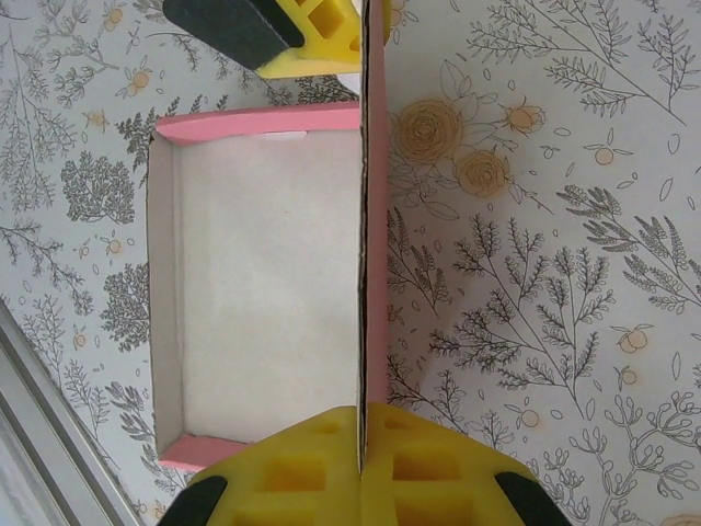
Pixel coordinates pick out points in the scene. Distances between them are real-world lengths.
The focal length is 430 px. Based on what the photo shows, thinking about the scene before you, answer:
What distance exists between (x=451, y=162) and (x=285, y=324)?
0.449 feet

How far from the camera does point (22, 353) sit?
315 mm

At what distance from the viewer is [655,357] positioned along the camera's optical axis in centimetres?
21.9

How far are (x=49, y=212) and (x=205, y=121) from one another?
0.569 ft

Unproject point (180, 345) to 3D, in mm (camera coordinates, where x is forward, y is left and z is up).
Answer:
(268, 109, -52)

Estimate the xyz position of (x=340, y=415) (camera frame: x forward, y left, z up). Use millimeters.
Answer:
(85, 3, -30)

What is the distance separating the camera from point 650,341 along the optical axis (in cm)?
22.1

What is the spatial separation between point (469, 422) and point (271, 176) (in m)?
0.180

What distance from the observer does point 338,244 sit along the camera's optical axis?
24.5 centimetres

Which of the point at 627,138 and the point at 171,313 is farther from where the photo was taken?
the point at 171,313

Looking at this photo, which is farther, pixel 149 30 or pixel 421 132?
pixel 149 30

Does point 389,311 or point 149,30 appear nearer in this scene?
point 389,311

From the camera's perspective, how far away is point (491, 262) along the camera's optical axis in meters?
0.242

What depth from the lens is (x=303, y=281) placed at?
9.84 inches

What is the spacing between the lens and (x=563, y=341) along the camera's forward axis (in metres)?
0.230

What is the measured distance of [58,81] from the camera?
325 mm

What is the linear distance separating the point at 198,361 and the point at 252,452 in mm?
213
